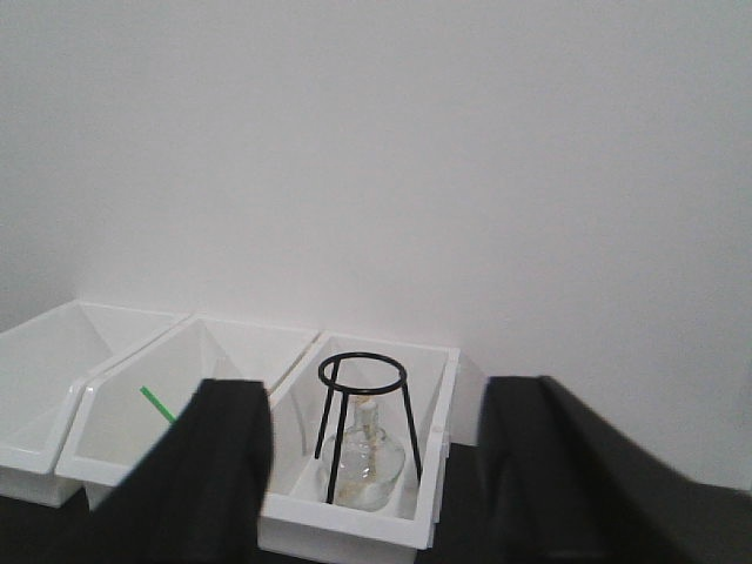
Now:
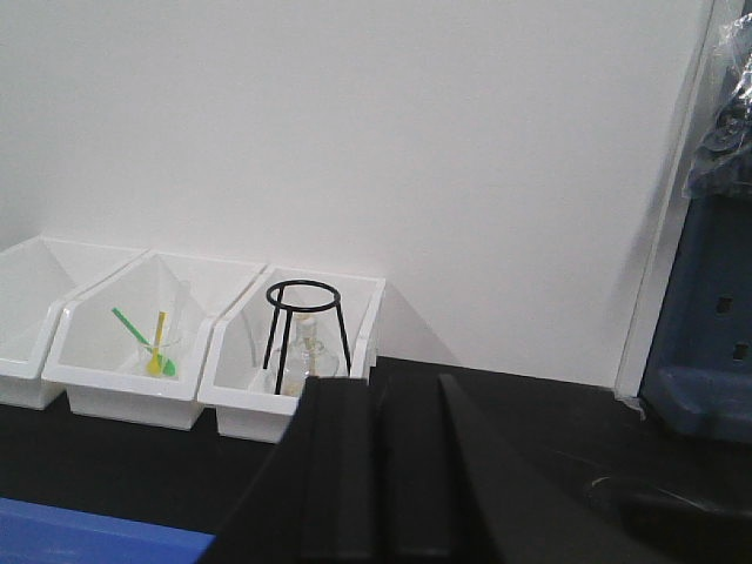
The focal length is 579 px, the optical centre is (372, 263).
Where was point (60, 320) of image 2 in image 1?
[81, 401]
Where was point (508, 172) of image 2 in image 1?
[609, 221]
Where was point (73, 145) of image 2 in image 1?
[114, 202]
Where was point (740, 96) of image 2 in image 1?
out of view
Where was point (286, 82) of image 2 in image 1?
[343, 126]
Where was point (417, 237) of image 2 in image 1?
[497, 300]
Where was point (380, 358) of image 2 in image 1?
[454, 446]
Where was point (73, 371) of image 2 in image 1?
[90, 466]
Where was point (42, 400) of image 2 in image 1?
[59, 496]
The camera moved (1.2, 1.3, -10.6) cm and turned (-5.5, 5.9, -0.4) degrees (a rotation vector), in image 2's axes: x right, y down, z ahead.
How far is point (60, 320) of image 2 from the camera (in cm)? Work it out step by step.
Same point in image 1: (81, 401)
Lens distortion: small
Without the rotation = (81, 401) rotated by (5.5, -5.9, 0.4) degrees = (7, 347)
Disparity in x = 7 - 60 = -53 px
Pixels from centre = 7 - 372 = -365 px
Depth = (focal length * move right - pixels from centre * move ahead) / disparity = (579 * 1.2 - (-365) * (-10.6)) / (-53) = (694.8 - 3869) / (-53) = -3174.2 / (-53) = 59.9 cm
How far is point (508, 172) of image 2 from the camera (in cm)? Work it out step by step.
Same point in image 1: (609, 221)
Lens distortion: small
Without the rotation = (609, 221) rotated by (5.5, -5.9, 0.4) degrees = (545, 168)
Disparity in x = 545 - 508 = 37 px
Pixels from centre = 545 - 372 = 173 px
Depth = (focal length * move right - pixels from centre * move ahead) / disparity = (579 * 1.2 - 173 * (-10.6)) / 37 = (694.8 - (-1833.8)) / 37 = 2528.6 / 37 = 68.3 cm
